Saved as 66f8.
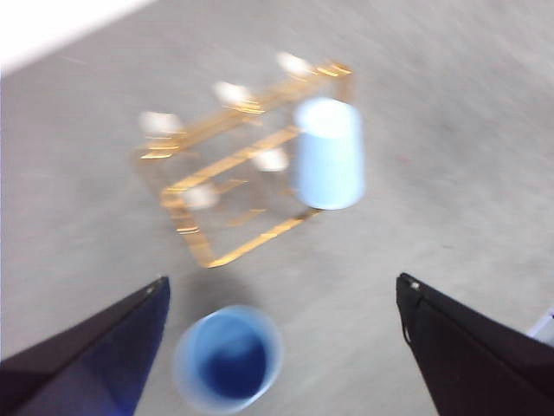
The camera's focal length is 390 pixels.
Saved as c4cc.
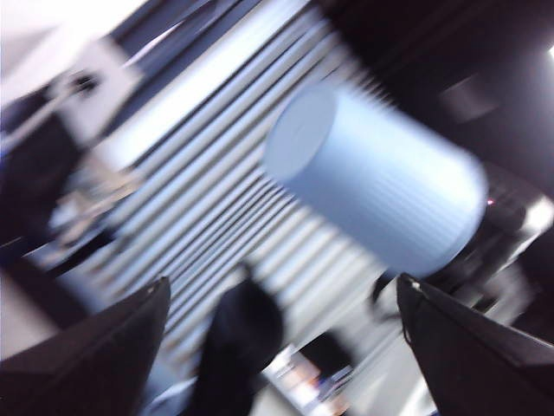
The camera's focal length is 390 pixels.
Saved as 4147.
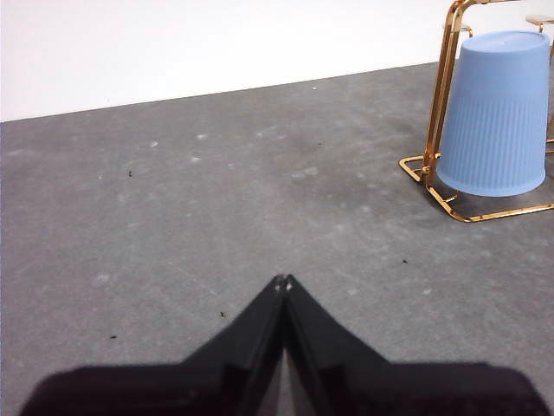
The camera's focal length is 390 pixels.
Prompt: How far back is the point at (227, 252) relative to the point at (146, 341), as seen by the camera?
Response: Approximately 7.2 cm.

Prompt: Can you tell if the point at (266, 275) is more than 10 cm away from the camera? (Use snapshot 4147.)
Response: yes

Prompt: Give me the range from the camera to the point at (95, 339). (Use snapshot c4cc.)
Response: The depth is 8.9 cm.

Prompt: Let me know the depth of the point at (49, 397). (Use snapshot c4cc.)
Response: 7.4 cm from the camera.

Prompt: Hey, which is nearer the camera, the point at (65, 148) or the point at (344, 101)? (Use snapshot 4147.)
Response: The point at (65, 148), by the look of it.

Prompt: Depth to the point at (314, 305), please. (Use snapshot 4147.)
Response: 10.7 cm from the camera.

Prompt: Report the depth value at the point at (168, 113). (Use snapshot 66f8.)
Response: It's about 59.5 cm away.

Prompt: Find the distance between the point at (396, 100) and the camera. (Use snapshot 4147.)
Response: Close to 61.9 cm.

